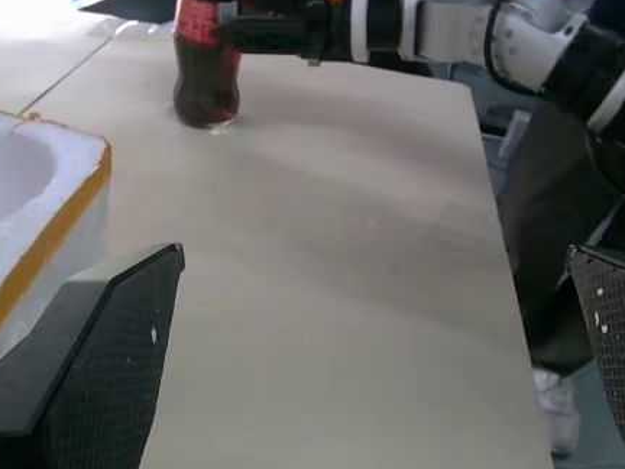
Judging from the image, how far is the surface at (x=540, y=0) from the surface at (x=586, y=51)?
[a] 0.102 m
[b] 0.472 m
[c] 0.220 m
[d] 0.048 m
d
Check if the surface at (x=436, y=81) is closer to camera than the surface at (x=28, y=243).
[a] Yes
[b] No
b
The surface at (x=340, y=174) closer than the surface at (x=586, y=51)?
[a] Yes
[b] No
b
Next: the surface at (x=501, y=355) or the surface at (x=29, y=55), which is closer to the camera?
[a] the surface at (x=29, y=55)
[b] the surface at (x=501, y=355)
b
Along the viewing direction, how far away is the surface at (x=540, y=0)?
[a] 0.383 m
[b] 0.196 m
a
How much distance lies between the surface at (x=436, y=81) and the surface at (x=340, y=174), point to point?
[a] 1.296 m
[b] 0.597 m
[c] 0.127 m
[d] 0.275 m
d
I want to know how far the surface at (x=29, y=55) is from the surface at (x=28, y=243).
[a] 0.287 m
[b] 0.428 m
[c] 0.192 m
b
